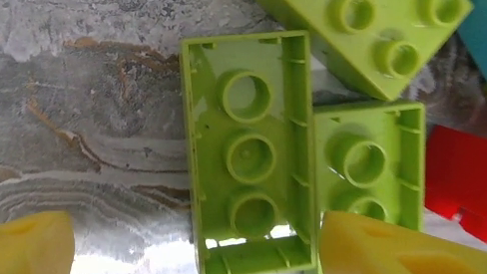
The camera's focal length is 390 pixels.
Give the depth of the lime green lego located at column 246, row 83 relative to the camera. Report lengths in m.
0.102 m
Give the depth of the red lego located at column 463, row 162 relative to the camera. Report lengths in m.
0.107 m
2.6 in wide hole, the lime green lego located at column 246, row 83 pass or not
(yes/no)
yes
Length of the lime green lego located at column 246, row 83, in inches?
2.5 in
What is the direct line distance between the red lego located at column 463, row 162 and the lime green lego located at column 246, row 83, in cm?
6.5 cm
